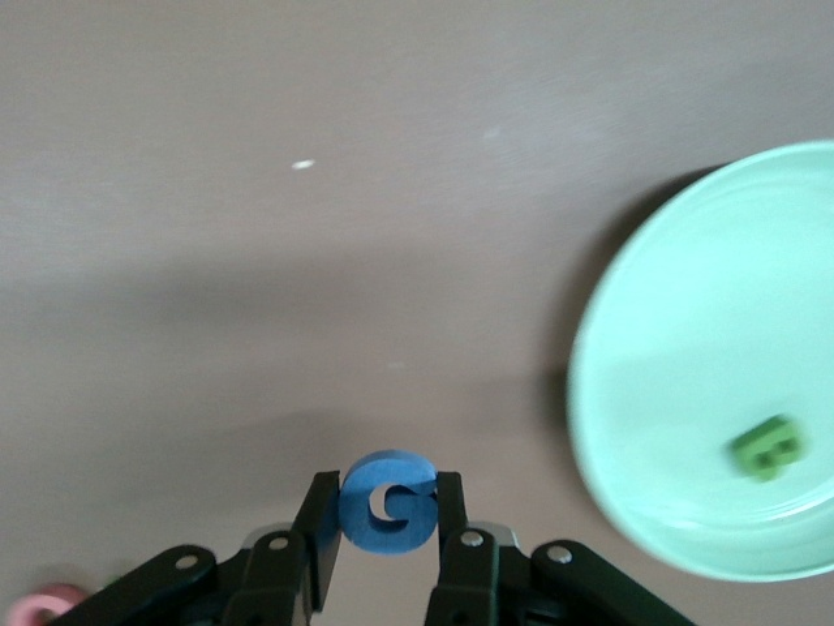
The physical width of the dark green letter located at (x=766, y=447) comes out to 2.2 cm.
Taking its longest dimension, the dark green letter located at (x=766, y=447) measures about 3.2 cm.
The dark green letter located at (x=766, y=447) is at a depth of 23.8 cm.
